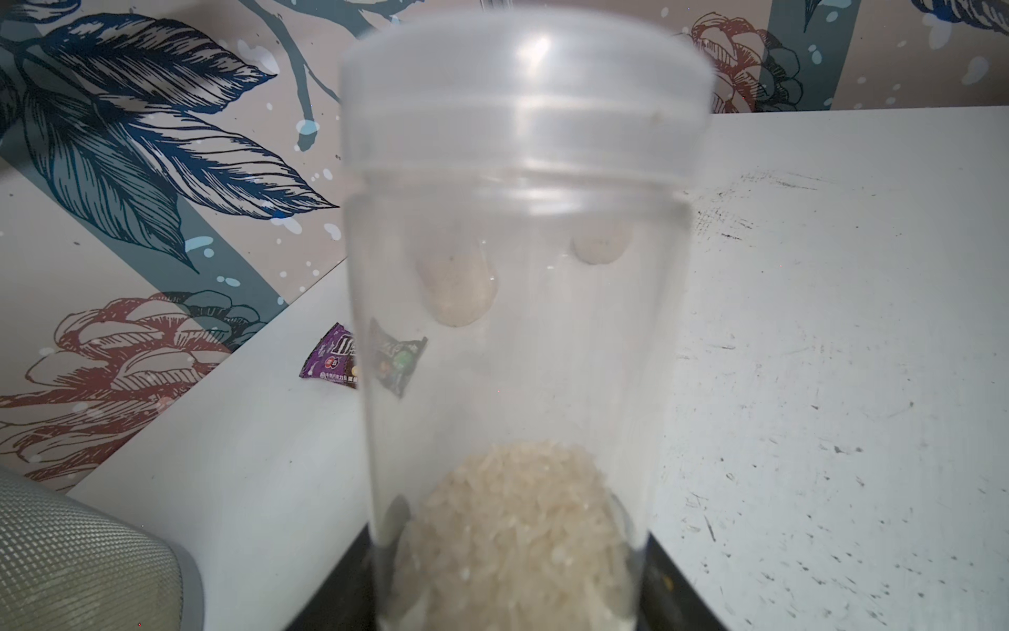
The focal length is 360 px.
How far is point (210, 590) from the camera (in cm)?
24.7
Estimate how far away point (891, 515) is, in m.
0.180
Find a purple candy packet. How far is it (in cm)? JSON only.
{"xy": [331, 360], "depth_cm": 34.7}
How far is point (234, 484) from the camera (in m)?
0.302
